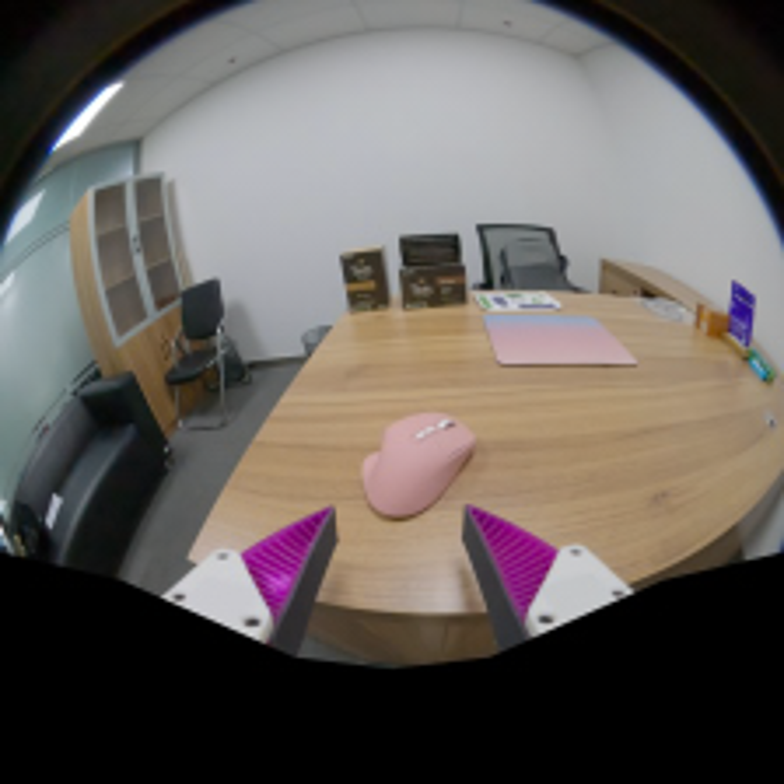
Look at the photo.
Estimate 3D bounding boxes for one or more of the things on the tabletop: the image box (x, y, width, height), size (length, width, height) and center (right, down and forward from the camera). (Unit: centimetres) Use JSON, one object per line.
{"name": "pink computer mouse", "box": [364, 413, 112, 105], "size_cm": [11.3, 6.9, 4.0], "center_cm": [2.4, 6.4, 27.4]}

